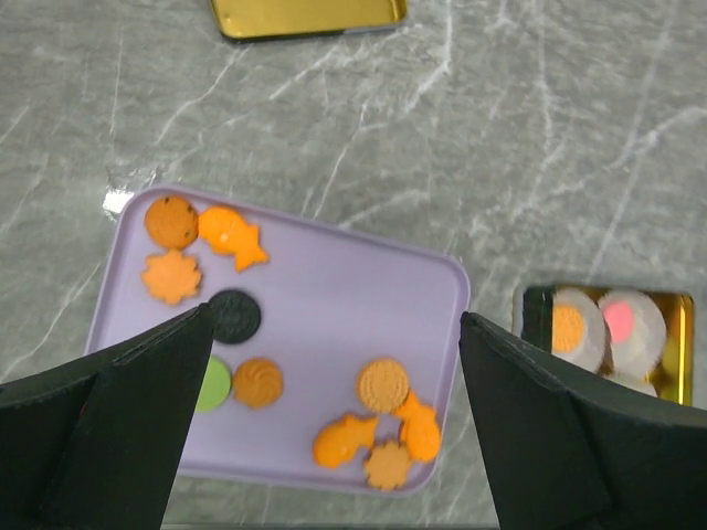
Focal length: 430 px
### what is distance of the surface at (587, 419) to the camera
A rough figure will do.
7cm

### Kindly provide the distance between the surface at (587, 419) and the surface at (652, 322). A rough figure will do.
48cm

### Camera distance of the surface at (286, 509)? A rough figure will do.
37cm

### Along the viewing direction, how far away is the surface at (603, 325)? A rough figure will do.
44cm

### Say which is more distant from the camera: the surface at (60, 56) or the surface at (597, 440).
the surface at (60, 56)

